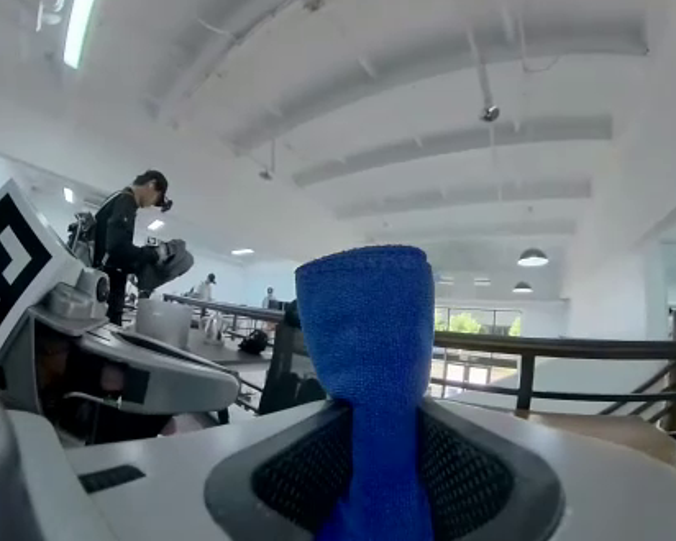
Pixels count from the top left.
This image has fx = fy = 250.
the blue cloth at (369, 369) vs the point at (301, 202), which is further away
the point at (301, 202)
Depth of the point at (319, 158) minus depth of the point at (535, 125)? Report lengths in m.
about 1.85 metres
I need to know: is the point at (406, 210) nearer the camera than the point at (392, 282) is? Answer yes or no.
no
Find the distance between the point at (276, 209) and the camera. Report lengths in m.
about 5.53 metres
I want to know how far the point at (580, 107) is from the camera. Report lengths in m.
about 1.84 metres
